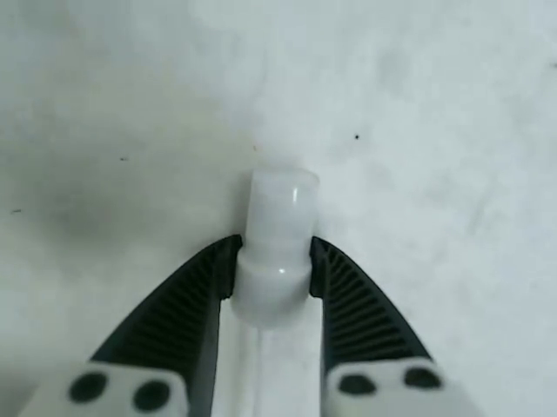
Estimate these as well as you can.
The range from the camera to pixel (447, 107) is 11 cm.
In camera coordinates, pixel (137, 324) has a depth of 9 cm.
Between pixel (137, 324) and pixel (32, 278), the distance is 7 cm.
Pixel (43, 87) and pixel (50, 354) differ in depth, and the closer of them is pixel (43, 87).
